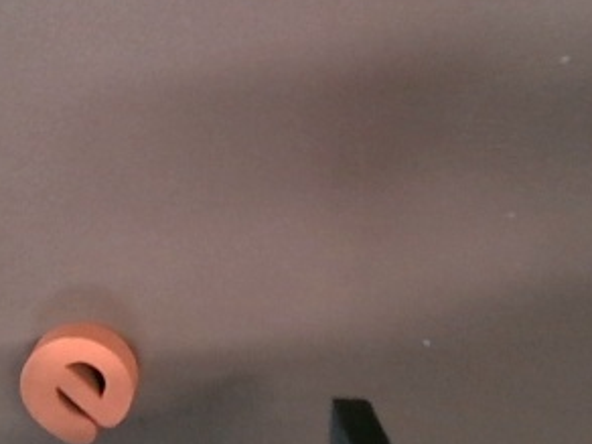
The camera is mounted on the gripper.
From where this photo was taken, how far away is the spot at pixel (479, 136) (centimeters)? approximately 17 cm
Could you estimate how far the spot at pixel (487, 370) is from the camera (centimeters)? approximately 19 cm
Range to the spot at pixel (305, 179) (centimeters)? approximately 17 cm
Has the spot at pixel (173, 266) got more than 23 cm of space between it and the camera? no
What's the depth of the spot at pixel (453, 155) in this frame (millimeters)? approximately 171 mm
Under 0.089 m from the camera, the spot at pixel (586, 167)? no
